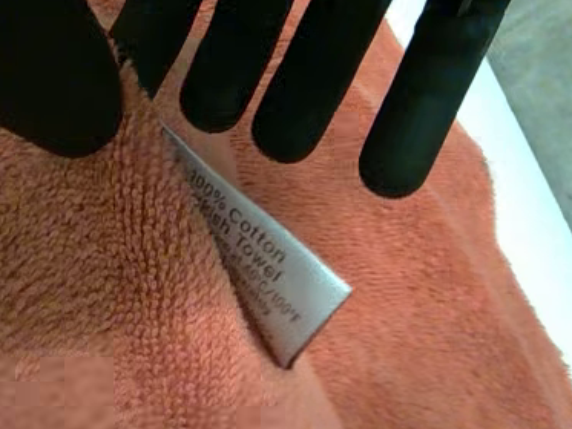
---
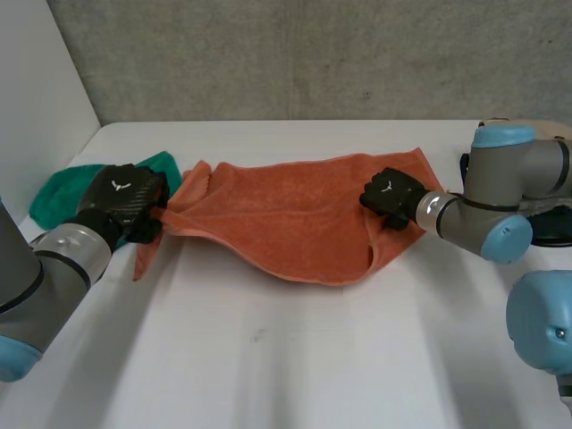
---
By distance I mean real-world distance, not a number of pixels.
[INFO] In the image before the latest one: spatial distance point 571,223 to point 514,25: 6.6 inches.
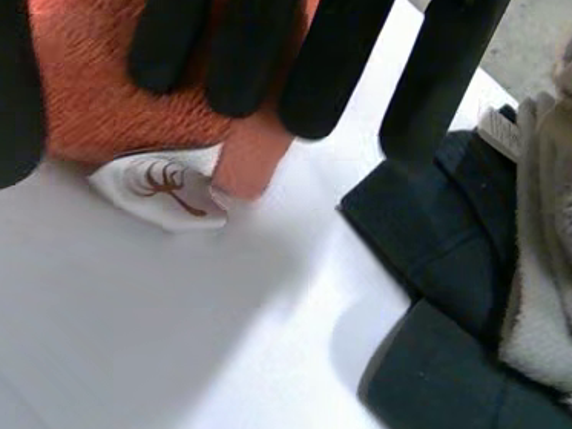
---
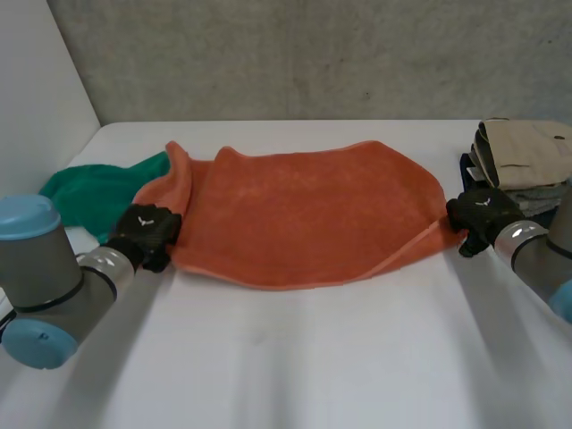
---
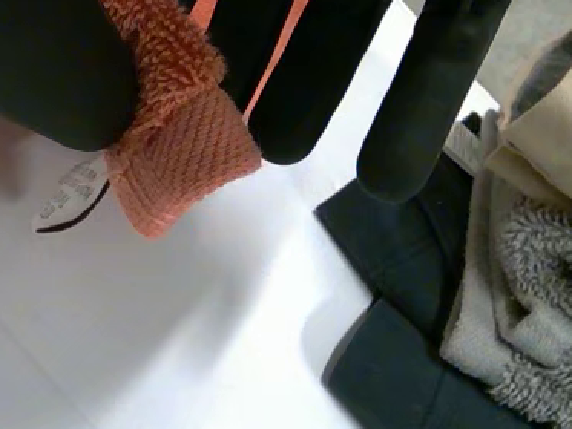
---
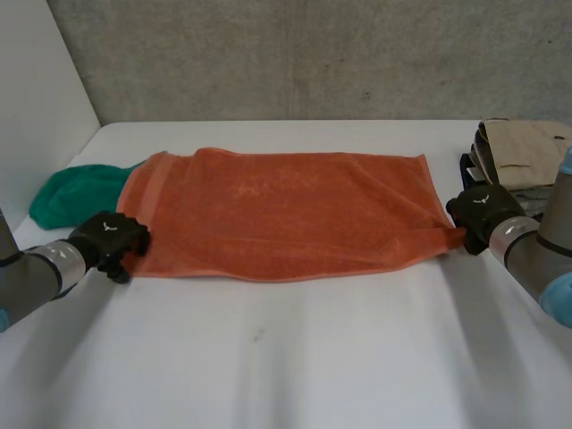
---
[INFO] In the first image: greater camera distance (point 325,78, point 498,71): Point 498,71.
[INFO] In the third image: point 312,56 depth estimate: 5.1 inches.
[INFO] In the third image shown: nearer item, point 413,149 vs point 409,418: Point 413,149.
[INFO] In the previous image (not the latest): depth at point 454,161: 11.4 inches.
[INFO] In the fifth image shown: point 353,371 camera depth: 8.3 inches.
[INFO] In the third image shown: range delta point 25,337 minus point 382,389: -2.1 inches.
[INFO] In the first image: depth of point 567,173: 19.0 inches.
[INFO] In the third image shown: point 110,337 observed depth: 5.3 inches.
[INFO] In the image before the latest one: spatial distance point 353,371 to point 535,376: 2.3 inches.
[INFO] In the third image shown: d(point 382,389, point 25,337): 3.9 inches.
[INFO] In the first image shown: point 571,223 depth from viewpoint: 18.9 inches.
